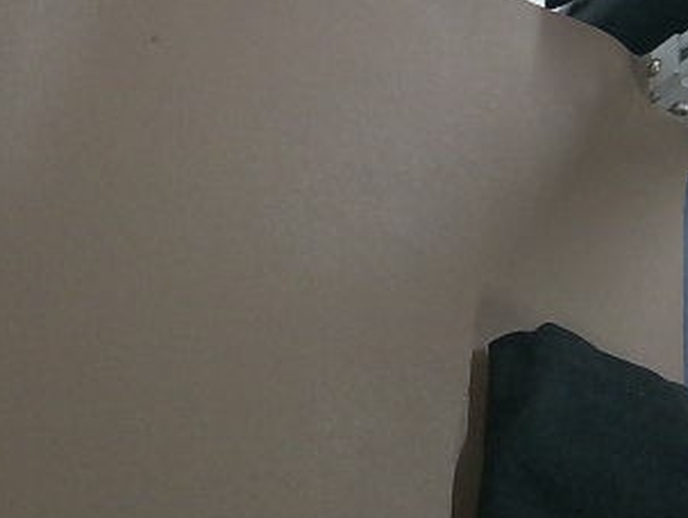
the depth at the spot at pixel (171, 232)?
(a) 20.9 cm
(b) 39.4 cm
(b)
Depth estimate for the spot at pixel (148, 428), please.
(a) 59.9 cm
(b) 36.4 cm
(b)
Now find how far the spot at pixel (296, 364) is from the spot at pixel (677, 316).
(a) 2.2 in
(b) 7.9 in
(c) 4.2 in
(b)
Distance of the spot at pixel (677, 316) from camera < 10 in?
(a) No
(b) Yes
(a)
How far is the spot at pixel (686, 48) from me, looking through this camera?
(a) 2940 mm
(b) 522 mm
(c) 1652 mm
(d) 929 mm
(b)
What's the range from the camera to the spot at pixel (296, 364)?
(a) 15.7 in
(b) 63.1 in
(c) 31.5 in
(a)
